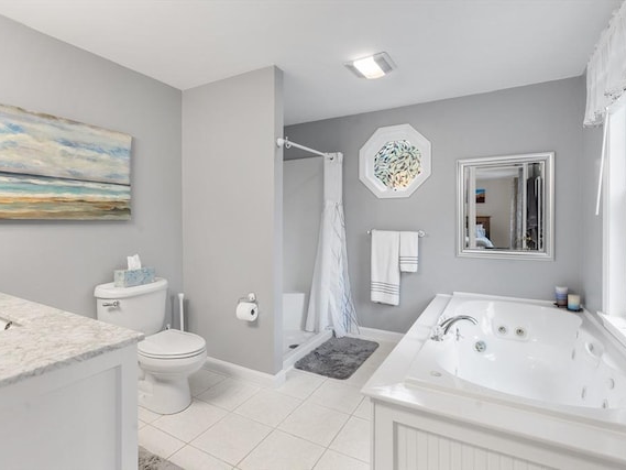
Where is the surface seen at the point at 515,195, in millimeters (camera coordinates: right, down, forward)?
(1614, -316, 2729)

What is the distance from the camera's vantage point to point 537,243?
267 centimetres

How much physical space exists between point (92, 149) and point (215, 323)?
146 centimetres

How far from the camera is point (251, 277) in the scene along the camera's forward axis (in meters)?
2.42

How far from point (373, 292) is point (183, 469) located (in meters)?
2.07

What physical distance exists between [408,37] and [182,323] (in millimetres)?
2484

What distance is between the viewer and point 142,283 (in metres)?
2.18

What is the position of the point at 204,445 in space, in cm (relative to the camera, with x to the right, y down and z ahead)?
(-57, 109, 173)

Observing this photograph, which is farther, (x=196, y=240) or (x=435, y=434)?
(x=196, y=240)

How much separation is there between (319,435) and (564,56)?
278 cm

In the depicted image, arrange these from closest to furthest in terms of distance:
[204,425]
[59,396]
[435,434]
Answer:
[59,396]
[435,434]
[204,425]

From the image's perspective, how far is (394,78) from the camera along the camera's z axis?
8.29ft

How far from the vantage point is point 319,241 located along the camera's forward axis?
323 centimetres

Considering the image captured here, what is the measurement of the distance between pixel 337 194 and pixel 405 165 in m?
0.68

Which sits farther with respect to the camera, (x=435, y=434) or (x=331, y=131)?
(x=331, y=131)

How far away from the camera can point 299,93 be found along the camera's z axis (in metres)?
2.79

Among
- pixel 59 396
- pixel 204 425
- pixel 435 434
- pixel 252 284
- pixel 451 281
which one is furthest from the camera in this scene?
pixel 451 281

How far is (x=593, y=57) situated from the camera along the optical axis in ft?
6.61

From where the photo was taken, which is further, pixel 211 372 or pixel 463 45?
pixel 211 372

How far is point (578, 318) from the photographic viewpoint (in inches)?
88.7

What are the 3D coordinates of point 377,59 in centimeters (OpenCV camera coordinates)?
(42, -114, 220)

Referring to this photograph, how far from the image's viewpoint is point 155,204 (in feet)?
8.25

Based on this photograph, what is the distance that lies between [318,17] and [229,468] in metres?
2.30
